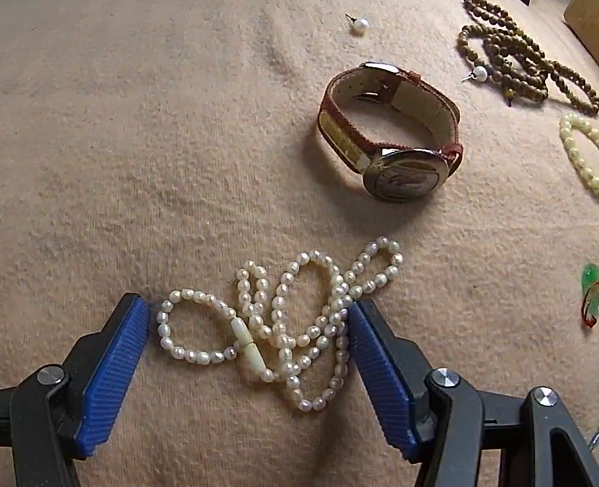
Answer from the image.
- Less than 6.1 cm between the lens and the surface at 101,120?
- No.
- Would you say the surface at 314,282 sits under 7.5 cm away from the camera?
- No.
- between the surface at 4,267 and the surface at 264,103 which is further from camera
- The surface at 264,103.
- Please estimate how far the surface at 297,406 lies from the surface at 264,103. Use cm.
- Roughly 11.6 cm.
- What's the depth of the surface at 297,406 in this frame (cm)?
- Roughly 10.9 cm.
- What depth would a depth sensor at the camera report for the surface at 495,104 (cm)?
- Roughly 17.5 cm.
